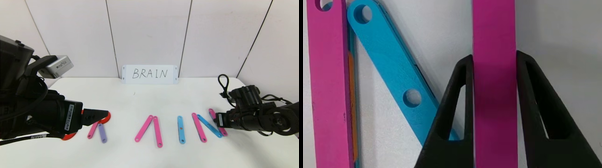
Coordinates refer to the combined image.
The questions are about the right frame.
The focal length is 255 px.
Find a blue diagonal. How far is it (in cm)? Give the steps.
Position in the image: (395, 74)
Edge pixels: (381, 77), (413, 58)
Size in pixels = √((413 − 381)² + (77 − 58)²) = 37 px
Real size ≈ 1.9 cm
Depth = focal length × real size / size in pixels = 255 × 1.9 / 37 = 13.1 cm
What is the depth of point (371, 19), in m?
0.13
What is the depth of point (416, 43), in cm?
13.8
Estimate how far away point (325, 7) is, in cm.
13.5
